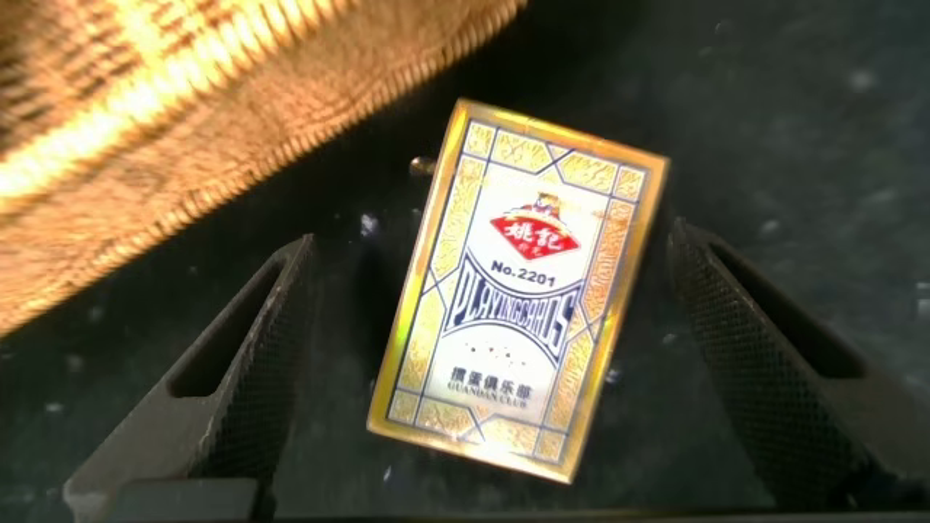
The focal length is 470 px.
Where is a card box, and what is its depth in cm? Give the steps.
Position in the image: (519, 284)
Edge pixels: (468, 456), (563, 128)
Apparent size = √((563 - 468)² + (456 - 128)²) = 341 px
Real size ≈ 9.2 cm
Depth = focal length × real size / apparent size = 470 × 9.2 / 341 = 12.7 cm
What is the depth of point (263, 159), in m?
0.13
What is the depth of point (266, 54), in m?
0.08
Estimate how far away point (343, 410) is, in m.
0.14
